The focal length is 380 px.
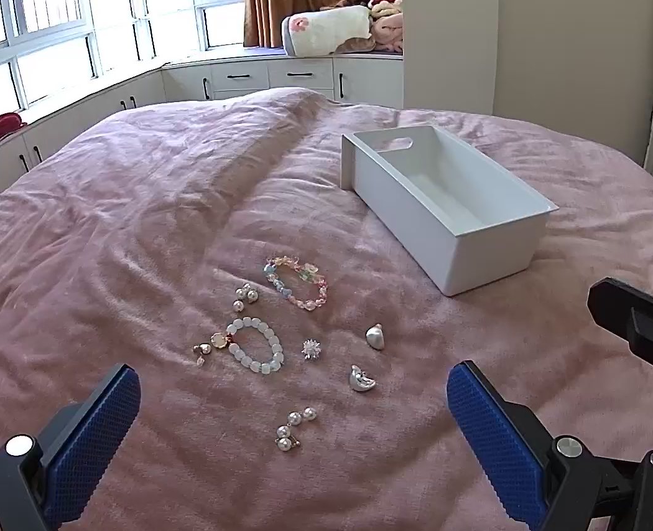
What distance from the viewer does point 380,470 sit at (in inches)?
11.24

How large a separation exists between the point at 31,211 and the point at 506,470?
3.042 ft

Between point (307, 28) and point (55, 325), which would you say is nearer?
point (55, 325)

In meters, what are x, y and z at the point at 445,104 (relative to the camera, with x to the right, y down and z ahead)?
(0.502, -0.652, 1.422)

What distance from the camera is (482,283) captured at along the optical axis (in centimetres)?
44.8

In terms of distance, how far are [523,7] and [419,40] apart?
471 millimetres

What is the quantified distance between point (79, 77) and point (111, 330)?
100.30 inches

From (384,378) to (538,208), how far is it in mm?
300

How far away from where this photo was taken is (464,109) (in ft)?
4.631

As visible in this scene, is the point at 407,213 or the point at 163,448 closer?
the point at 163,448

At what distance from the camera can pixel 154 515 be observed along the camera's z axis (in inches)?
9.08

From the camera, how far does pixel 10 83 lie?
1455 mm

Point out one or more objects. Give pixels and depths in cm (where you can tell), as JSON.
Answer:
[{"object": "pastel bracelet", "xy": [298, 282]}, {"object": "white bracelet", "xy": [256, 345]}, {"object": "pearl earring", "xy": [285, 431], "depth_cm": 30.7}, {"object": "bed", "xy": [99, 216], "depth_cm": 57.9}, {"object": "star stud", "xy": [310, 348], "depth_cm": 37.9}, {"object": "white bin", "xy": [466, 228]}]

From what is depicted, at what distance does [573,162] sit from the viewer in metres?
0.725

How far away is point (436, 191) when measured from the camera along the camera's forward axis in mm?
632

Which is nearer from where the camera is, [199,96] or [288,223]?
[288,223]

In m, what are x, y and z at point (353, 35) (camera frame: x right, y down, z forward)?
(0.153, -1.098, 1.597)

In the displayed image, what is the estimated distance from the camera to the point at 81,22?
1788 mm
